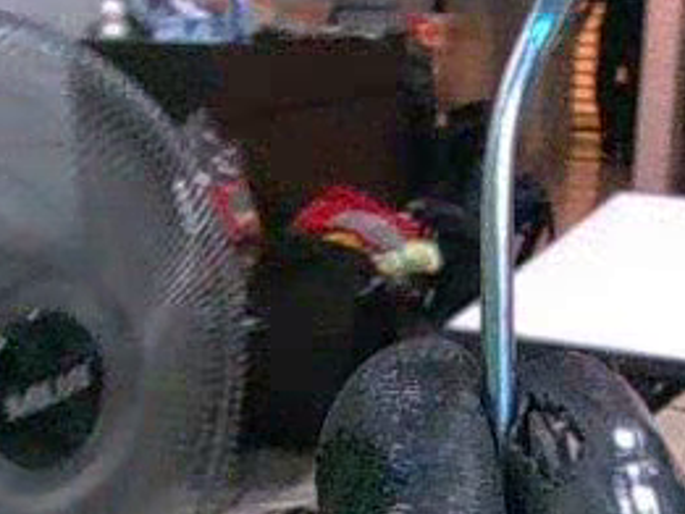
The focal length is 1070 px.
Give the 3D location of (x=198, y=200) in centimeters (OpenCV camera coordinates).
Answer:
(-10.1, -3.9, 76.5)

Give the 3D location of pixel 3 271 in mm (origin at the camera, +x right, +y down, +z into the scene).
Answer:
(-193, 9, 626)

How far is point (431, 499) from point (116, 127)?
65.8 cm

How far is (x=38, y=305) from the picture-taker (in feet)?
2.100

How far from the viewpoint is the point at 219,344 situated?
2.576 feet

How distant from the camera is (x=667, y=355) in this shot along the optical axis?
0.741 meters

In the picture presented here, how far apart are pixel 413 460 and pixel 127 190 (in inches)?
25.63

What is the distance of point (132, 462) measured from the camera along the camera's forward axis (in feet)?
2.345

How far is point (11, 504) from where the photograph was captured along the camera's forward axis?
628mm

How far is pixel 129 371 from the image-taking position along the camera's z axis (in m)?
0.700

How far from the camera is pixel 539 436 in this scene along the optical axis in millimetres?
76

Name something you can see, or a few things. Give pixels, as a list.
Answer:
- thin metal fork (534, 72)

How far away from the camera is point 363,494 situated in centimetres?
7.1
